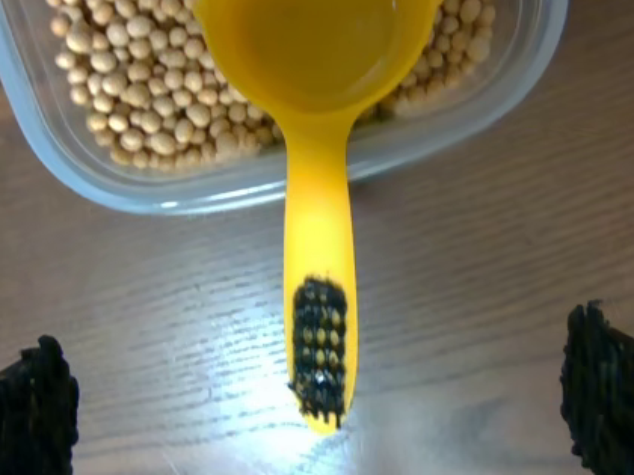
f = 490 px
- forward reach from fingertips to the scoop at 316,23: 3.3 in
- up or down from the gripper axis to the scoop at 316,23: up
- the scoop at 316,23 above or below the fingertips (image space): above
